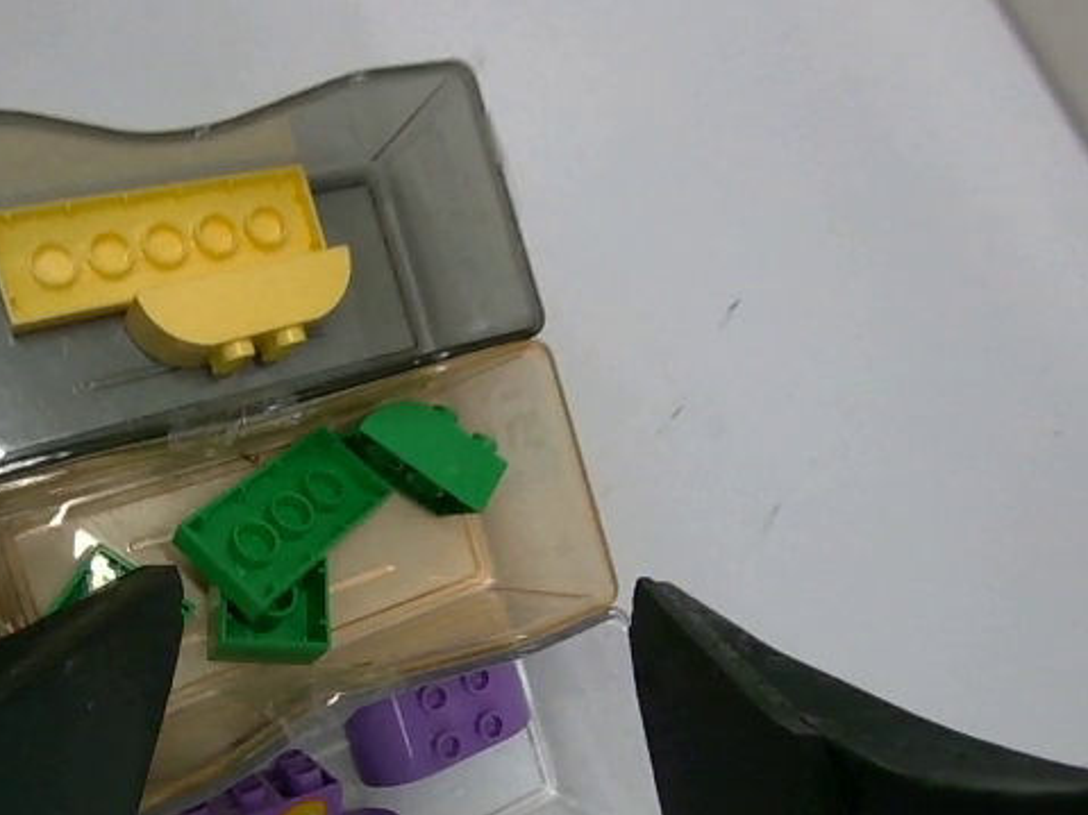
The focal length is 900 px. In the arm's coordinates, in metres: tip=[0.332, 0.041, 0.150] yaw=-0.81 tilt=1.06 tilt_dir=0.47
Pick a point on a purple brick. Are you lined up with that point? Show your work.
Purple brick: pixel (419, 732)
Going straight down, the gripper lands at: (247, 594)
Gap right in the picture ≈ 0.059 m
Gap up in the picture ≈ -0.042 m
Picture right, in the arm's axes = (cos(yaw), sin(yaw)) = (cos(-0.81), sin(-0.81)) = (0.689, -0.724)
Picture up, in the arm's axes = (-sin(yaw), cos(yaw)) = (0.724, 0.689)
Move = gap right · picture right + gap up · picture up = 0.059 · (0.689, -0.724) + (-0.042) · (0.724, 0.689) = (0.010, -0.072) m
New position = tip + move = (0.332, 0.041) + (0.010, -0.072) = (0.342, -0.031) m
Length of the move = √(0.010² + (-0.072)²) = 0.073 m
Lined up (within 0.02 m)? 0.073 ≥ 0.02, so no
